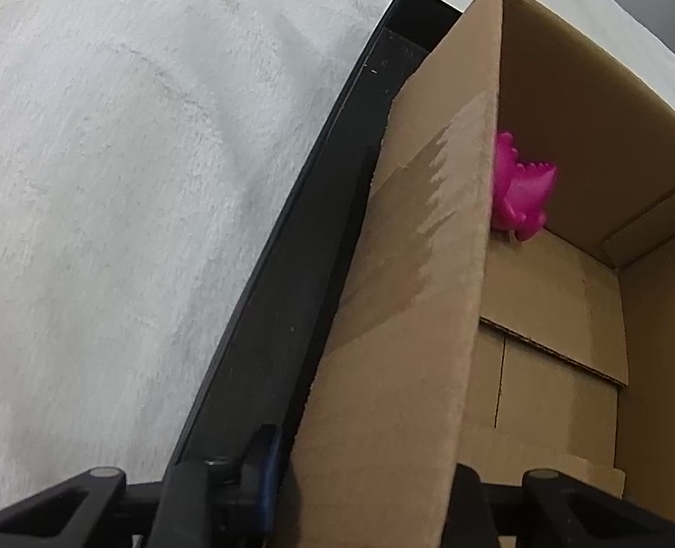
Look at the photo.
When the spot at column 82, row 268 and the spot at column 82, row 20 are compared by distance to the camera, the closer is the spot at column 82, row 268.
From the look of it, the spot at column 347, row 144 is 224 mm from the camera.
Depth-wise, of the spot at column 221, row 422 and the spot at column 370, row 77, the nearer is the spot at column 221, row 422.
From the viewpoint of this photo, the spot at column 592, row 368 is 217 mm away.
The spot at column 543, row 159 sits 212 mm from the camera.
